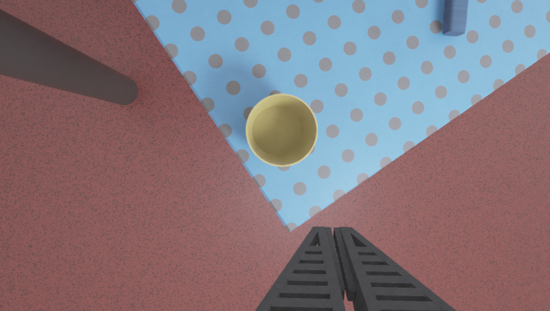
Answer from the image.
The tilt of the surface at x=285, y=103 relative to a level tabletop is 75°.
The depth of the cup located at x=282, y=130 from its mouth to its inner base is 3.3 centimetres.
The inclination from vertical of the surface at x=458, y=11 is 90°.
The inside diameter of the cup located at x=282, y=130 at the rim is 5.4 centimetres.
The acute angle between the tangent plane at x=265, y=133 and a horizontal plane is 0°.
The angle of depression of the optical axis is 82°.
